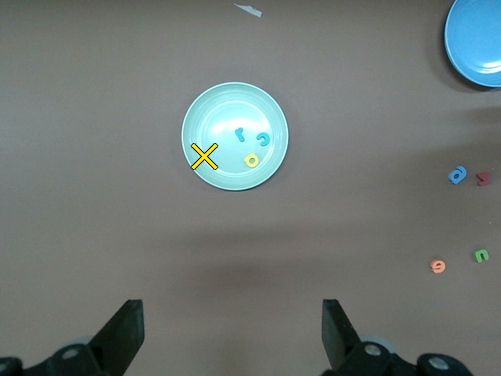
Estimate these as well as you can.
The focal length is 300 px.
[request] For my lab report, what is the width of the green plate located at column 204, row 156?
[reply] Around 19.7 cm
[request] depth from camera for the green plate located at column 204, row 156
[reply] Around 58.1 cm
